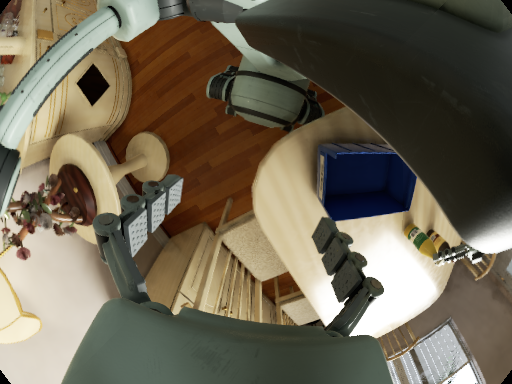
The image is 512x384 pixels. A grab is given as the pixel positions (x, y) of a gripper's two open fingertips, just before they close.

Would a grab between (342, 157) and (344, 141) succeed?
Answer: Yes

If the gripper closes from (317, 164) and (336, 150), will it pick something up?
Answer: No

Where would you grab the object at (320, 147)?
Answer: [[313, 159], [329, 162]]

